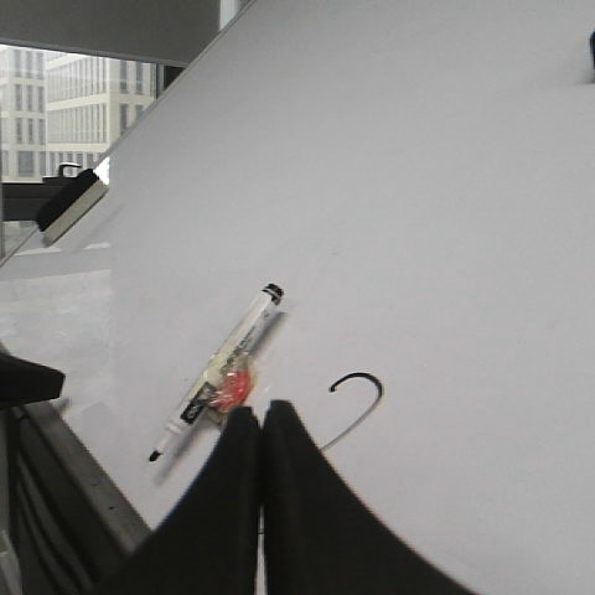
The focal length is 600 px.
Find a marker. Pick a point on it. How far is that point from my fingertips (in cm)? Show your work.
Where the fingertips would meet: at (266, 449), depth ≈ 11.7 cm
Marker: at (248, 331), depth ≈ 40.6 cm
Ahead = object depth - fingertip depth = 40.6 - 11.7 = 28.9 cm
Right of the fingertips ≈ -1.0 cm
Down from the fingertips ≈ 0.0 cm
Distance = √(ahead² + right² + down²) = √(28.9² + (-1.0)² + 0.0²) = 28.9 cm
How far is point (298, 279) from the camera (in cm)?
44.3
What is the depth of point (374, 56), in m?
0.598
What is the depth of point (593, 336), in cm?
27.8
